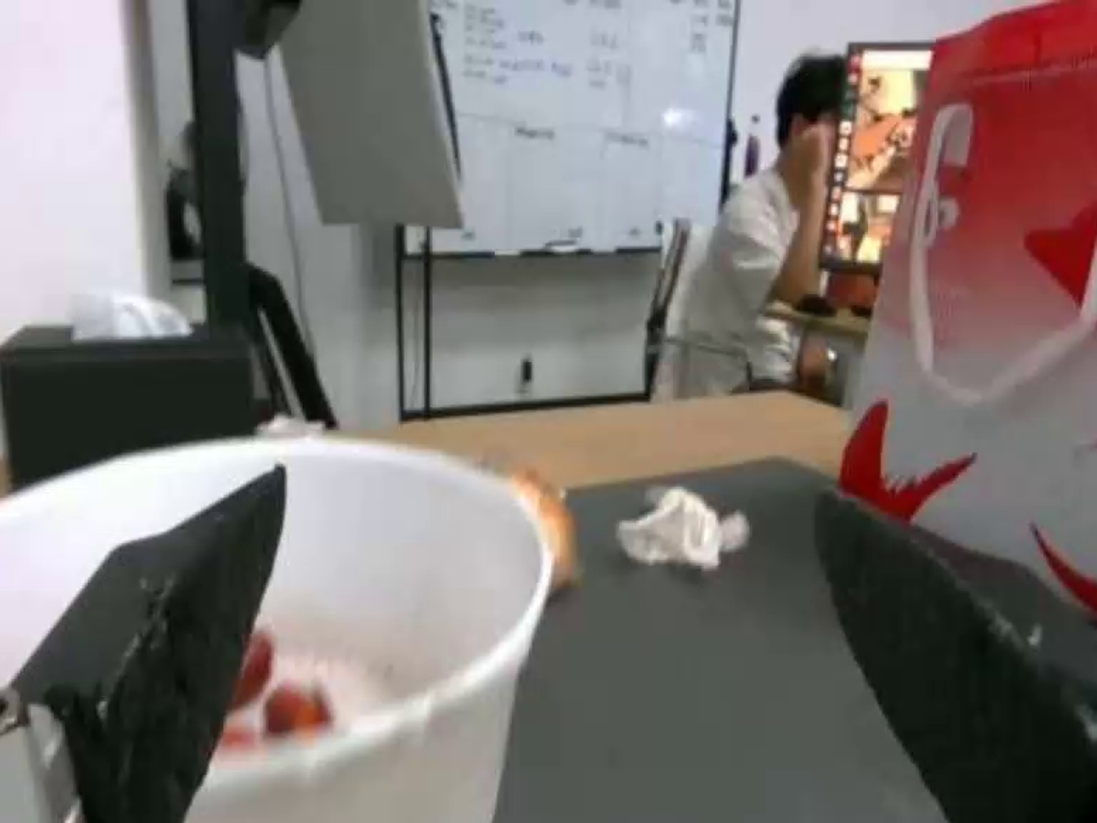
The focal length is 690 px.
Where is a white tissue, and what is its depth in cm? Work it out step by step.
Position in the image: (680, 532)
Edge pixels: (680, 562), (687, 491)
Span in the image = √((687 − 680)² + (562 − 491)²) = 71 px
Real span ≈ 4.8 cm
Distance = focal length × real span ÷ span in the image = 690 × 4.8 ÷ 71 = 46.6 cm
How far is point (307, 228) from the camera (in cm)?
268.9
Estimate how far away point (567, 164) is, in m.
2.963
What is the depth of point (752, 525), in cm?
52.6
